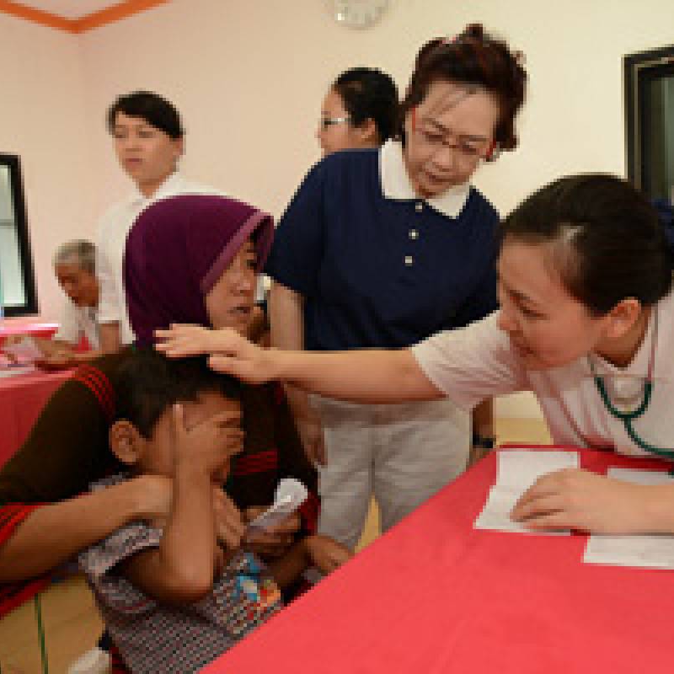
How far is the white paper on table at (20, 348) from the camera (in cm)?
272.3
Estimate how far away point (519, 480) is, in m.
0.953
